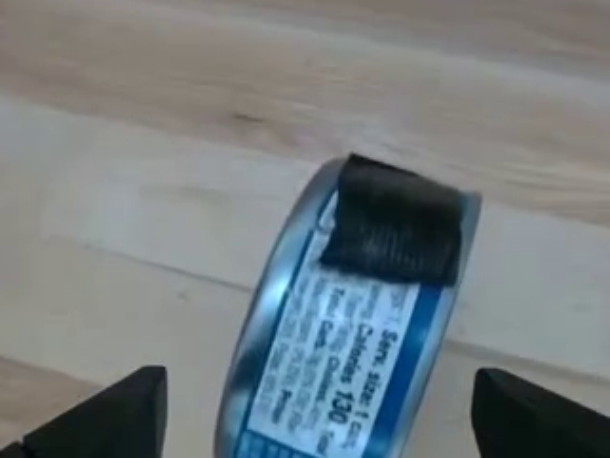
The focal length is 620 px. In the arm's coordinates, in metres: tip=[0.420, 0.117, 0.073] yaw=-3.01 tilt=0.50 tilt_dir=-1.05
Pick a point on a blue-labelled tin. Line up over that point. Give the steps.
Blue-labelled tin: pixel (348, 352)
Going straight down, the gripper lands at: (321, 390)
Error right in the image ≈ 0.005 m
Error up in the image ≈ 0.007 m
Image right, in the arm's axes = (cos(yaw), sin(yaw)) = (cos(-3.01), sin(-3.01)) = (-0.991, -0.131)
Image up, in the arm's axes = (-sin(yaw), cos(yaw)) = (0.131, -0.991)
Move = error right · image right + error up · image up = 0.005 · (-0.991, -0.131) + 0.007 · (0.131, -0.991) = (-0.004, -0.008) m
Target = tip + move = (0.420, 0.117) + (-0.004, -0.008) = (0.416, 0.109) m
Length of the move = √((-0.004)² + (-0.008)²) = 0.009 m
Lined up before the move (within 0.02 m)? 0.009 < 0.02, so yes
